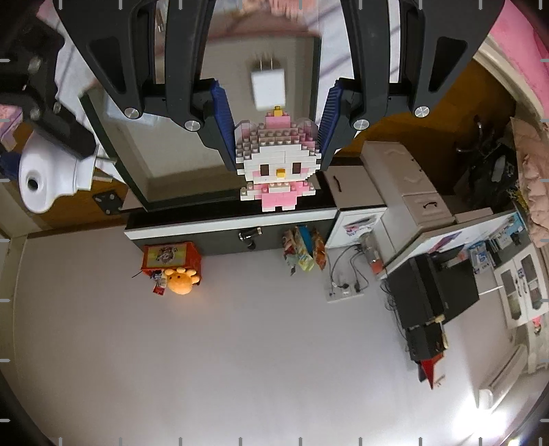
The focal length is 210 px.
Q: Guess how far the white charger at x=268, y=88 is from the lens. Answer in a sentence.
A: The estimated depth of the white charger at x=268, y=88 from the camera is 8.7 in.
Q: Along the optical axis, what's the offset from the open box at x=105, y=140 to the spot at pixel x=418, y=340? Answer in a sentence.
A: In this image, the spot at pixel x=418, y=340 is behind the open box at x=105, y=140 by roughly 25.1 in.
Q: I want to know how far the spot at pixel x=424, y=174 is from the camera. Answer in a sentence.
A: The photo places the spot at pixel x=424, y=174 at a depth of 40.6 in.
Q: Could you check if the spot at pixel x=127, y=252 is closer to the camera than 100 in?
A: yes
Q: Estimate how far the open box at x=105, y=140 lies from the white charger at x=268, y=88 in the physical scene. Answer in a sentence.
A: A straight line from the white charger at x=268, y=88 to the open box at x=105, y=140 would be 8.9 in long.
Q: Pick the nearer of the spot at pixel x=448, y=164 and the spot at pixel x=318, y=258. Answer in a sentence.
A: Looking at the spot at pixel x=448, y=164 and the spot at pixel x=318, y=258, what sits nearer the lens is the spot at pixel x=318, y=258.
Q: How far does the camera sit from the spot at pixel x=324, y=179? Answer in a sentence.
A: Relative to the camera, the spot at pixel x=324, y=179 sits at a depth of 47.1 in.
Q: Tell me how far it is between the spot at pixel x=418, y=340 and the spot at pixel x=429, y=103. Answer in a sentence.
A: The distance of the spot at pixel x=418, y=340 from the spot at pixel x=429, y=103 is about 50.0 in.
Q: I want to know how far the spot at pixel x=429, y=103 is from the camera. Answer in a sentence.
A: The spot at pixel x=429, y=103 appears at a camera distance of 2.2 in.
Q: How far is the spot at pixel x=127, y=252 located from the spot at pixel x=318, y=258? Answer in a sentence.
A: Taking depth into account, the spot at pixel x=127, y=252 and the spot at pixel x=318, y=258 are 53.3 in apart.
